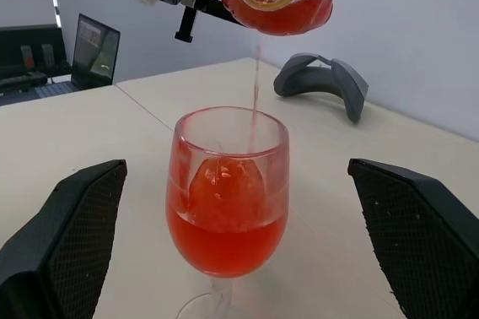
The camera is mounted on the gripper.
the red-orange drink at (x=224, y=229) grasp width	6.5 centimetres
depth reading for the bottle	16.5 centimetres
